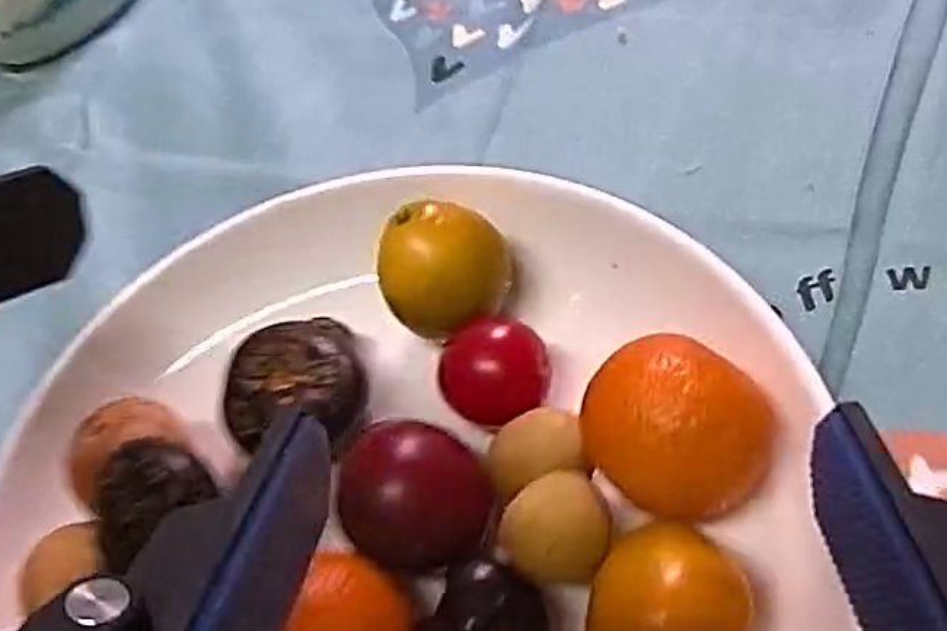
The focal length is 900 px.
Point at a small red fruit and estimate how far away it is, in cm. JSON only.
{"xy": [494, 375], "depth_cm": 23.0}
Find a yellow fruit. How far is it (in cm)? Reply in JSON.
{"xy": [672, 605], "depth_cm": 17.3}
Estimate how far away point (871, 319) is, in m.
0.253
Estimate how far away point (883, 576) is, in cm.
9.0
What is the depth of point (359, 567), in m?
0.189
